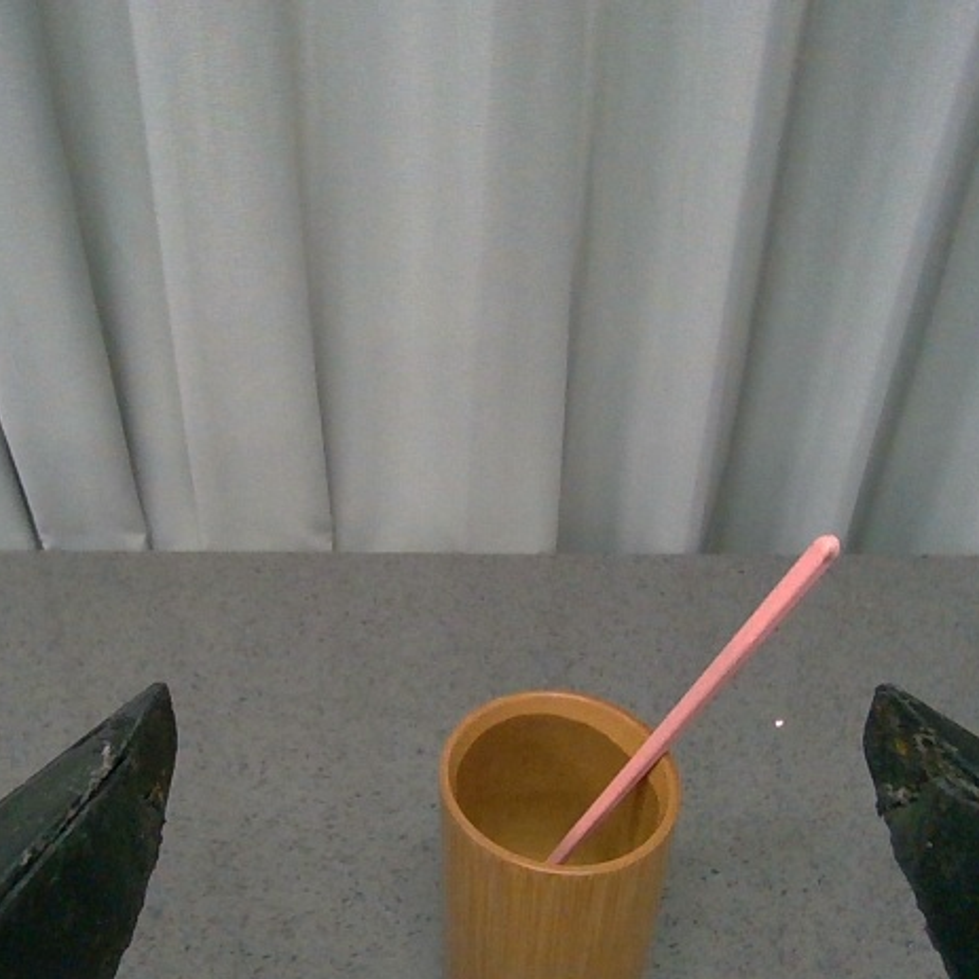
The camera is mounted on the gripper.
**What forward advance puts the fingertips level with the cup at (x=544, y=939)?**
87 mm

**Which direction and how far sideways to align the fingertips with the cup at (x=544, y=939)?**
27 mm right

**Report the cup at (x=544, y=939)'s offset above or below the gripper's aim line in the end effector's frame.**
179 mm down

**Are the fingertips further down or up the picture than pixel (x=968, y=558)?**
down

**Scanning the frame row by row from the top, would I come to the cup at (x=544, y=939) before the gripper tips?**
no

